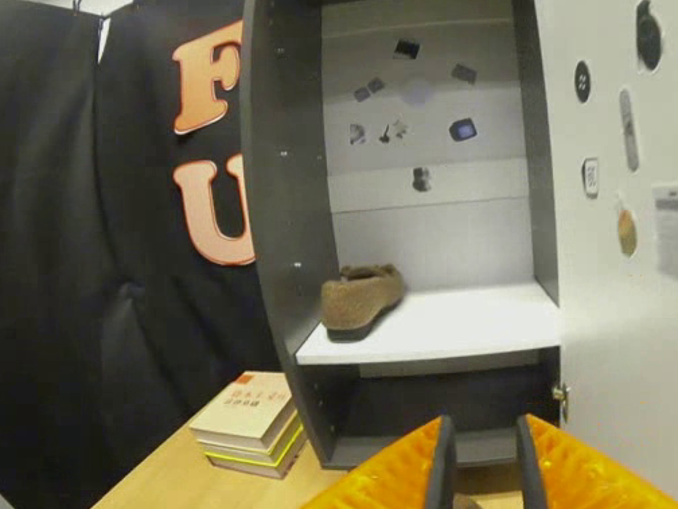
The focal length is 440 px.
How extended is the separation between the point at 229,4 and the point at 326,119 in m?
0.61

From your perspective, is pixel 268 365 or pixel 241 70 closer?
pixel 241 70

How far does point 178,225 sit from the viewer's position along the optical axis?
1.07 m

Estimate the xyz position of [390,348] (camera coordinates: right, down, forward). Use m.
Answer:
(0.055, 0.123, 0.495)

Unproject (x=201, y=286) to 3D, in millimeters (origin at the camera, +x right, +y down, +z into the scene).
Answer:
(-354, 90, 1079)

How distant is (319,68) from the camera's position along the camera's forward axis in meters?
0.71

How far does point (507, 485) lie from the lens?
0.54 meters

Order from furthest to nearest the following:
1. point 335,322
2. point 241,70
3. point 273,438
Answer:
point 273,438 > point 335,322 > point 241,70

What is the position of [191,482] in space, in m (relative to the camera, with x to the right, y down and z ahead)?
(-0.294, 0.439, 0.642)

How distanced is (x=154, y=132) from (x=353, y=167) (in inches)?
26.15

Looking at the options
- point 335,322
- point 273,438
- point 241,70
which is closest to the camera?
point 241,70

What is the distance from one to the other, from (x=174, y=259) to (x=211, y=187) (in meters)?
0.24

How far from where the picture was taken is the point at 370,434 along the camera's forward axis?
0.58 m

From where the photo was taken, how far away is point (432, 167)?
0.70 m

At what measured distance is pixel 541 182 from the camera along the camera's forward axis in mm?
579

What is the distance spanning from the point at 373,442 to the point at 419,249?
0.36m

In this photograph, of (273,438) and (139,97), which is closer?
(273,438)

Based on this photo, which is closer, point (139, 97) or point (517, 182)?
point (517, 182)

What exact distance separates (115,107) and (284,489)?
1161mm

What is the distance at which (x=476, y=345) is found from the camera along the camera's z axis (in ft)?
1.52

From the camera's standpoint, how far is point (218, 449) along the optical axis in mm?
664

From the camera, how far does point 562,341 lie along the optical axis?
1.372 feet

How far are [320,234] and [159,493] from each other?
23.25 inches
